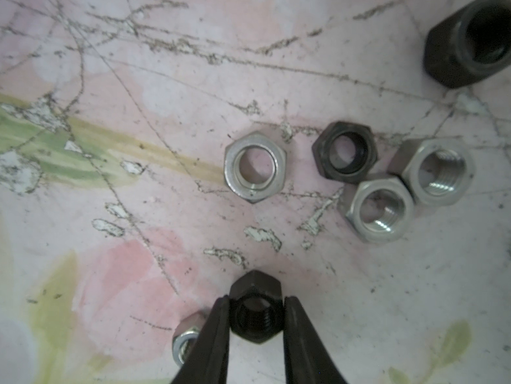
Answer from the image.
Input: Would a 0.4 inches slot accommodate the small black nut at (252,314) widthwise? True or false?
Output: False
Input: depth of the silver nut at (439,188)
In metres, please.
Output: 0.086
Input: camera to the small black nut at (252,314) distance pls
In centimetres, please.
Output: 9.7
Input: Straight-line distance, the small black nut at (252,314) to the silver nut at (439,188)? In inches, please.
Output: 3.6
